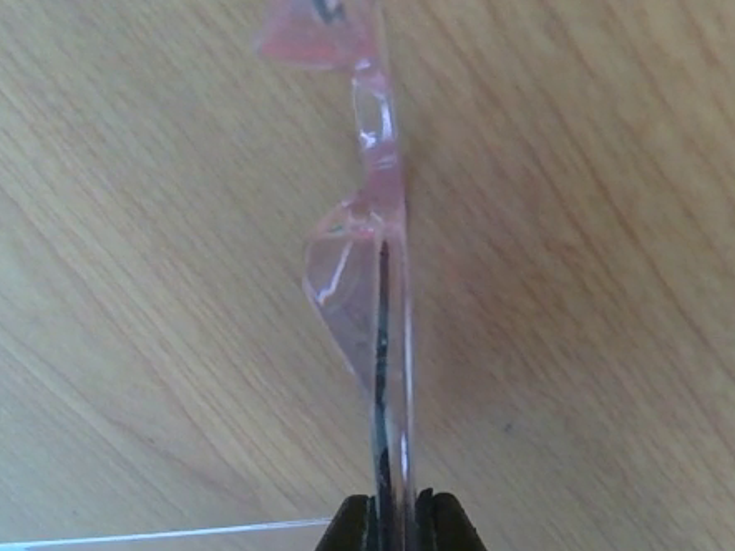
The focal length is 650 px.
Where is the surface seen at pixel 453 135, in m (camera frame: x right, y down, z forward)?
(0.011, -0.018, 0.085)

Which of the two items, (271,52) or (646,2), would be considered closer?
(646,2)

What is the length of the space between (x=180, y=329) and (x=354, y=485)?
1.92 inches

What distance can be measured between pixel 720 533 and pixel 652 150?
0.066m

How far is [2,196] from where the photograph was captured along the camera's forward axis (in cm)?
13.6

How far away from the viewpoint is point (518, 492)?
115 mm

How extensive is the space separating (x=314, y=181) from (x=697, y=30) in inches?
2.14

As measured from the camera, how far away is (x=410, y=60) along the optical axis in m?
0.082

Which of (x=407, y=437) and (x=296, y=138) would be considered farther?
(x=407, y=437)

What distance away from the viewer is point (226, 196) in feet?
0.356

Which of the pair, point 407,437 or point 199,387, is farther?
point 199,387

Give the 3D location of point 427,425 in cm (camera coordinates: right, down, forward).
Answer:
(1.1, 2.7, 11.6)

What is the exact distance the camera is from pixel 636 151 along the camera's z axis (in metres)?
0.076

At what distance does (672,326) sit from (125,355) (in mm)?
115

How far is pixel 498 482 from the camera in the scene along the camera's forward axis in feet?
0.380

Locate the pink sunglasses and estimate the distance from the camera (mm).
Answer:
[382, 213], 96 mm

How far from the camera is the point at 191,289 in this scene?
0.125 m

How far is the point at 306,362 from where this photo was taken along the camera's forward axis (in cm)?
12.2
